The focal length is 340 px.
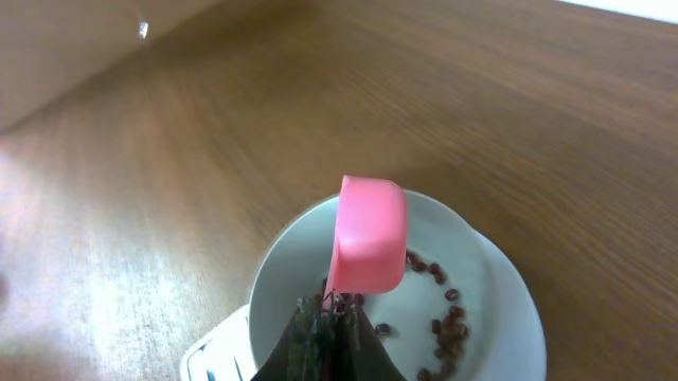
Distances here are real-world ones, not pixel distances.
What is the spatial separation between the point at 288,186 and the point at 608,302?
0.262m

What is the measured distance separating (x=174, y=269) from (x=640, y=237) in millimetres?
367

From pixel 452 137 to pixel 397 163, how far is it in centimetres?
5.7

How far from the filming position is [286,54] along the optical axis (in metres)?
0.518

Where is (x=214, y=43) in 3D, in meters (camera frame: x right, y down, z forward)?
(-0.225, -0.271, 0.633)

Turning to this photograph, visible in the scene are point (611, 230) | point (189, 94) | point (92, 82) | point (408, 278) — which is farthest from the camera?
point (92, 82)

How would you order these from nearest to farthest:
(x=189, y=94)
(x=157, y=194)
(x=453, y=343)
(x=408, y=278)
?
1. (x=453, y=343)
2. (x=408, y=278)
3. (x=157, y=194)
4. (x=189, y=94)

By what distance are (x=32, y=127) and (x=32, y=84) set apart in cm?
9.9

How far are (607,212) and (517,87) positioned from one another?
15.1cm

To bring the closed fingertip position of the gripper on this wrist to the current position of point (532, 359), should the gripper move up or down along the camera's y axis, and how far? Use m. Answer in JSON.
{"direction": "down", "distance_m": 0.047}

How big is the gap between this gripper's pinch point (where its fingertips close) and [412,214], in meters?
0.111

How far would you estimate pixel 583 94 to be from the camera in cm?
30.1

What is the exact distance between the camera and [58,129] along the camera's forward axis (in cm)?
61.8

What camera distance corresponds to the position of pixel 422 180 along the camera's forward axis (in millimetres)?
298

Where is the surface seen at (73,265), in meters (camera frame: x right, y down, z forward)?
(-0.289, 0.083, 0.375)

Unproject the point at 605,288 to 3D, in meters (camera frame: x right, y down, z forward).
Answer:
(0.163, 0.060, 0.206)

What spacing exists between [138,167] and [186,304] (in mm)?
245

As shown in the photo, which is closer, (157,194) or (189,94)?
(157,194)

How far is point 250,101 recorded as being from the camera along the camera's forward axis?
1.533 ft

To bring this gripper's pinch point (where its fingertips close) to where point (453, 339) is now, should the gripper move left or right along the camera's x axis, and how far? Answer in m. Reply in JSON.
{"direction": "right", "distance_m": 0.061}

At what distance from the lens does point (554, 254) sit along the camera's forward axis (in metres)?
0.227

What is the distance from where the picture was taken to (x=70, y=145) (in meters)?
0.563

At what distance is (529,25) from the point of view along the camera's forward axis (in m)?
0.382

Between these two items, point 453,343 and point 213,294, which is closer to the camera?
point 453,343

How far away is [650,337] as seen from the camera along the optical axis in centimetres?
18.6

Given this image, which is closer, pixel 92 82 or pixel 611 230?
pixel 611 230

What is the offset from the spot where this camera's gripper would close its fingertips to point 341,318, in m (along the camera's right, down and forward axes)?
(0.001, -0.004, -0.013)
